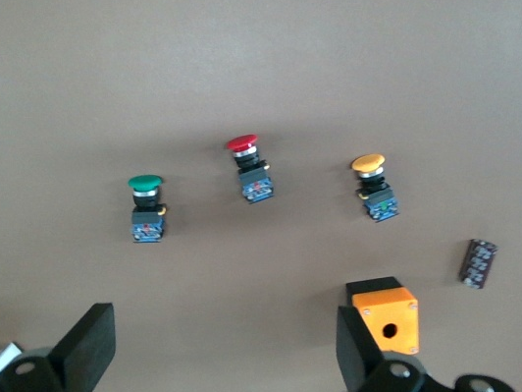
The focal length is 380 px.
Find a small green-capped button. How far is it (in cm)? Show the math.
Position in the image: (146, 183)
Edge pixels: (128, 183), (161, 183)
Apparent size = 161 - 128 = 33 px
Actual size ~ 4.0 cm
Depth = focal length * actual size / apparent size = 380 * 4.0 / 33 = 46.1 cm
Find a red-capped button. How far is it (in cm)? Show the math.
Position in the image: (244, 141)
Edge pixels: (230, 149), (256, 135)
Apparent size = sqrt((256 - 230)**2 + (149 - 135)**2) = 30 px
Actual size ~ 3.5 cm
Depth = focal length * actual size / apparent size = 380 * 3.5 / 30 = 44.3 cm
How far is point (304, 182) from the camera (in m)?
0.49
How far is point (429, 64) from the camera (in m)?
0.47
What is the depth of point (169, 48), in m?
0.44
